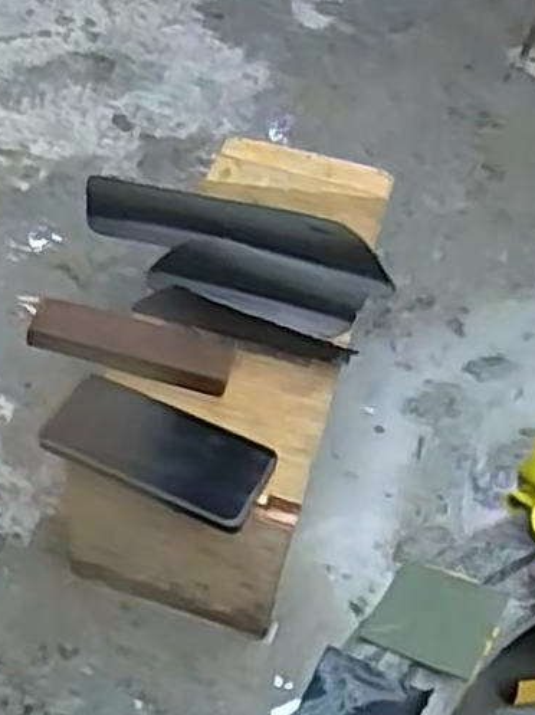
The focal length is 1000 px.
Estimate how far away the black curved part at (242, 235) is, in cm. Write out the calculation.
Endpoints: (86, 195), (383, 267)
Physical span ≈ 27.7 cm
Apparent span = √((383 - 86)² + (267 - 195)²) = 306 px
Depth = focal length · physical span / apparent span = 1000 · 27.7 / 306 = 90.5 cm
